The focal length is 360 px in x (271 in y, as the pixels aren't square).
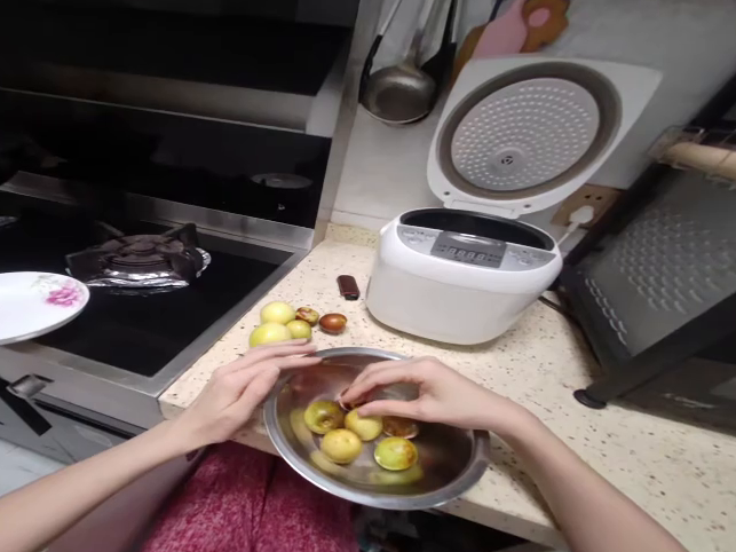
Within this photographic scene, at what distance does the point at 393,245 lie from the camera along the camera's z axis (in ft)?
1.51

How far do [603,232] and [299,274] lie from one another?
0.52 meters

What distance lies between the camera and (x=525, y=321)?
648mm

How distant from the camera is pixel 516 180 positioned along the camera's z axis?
2.114ft

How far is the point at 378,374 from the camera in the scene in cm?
31.5

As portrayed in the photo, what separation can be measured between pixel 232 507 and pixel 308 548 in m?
0.11

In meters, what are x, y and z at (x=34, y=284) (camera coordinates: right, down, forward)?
(-0.475, 0.010, 0.436)

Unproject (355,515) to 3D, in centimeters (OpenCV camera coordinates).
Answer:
(-2.2, 67.9, 69.2)

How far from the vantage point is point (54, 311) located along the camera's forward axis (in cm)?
40.3

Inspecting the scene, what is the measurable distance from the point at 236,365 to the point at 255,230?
0.64 meters

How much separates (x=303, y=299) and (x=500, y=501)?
0.40m

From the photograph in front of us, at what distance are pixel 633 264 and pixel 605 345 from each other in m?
0.16

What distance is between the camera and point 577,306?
672 mm

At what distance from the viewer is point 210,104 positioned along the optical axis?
712mm

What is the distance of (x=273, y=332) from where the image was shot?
41.2cm

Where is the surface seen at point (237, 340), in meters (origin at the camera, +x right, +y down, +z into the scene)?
(-0.170, 0.110, 0.434)

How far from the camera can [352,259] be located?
75.3 centimetres
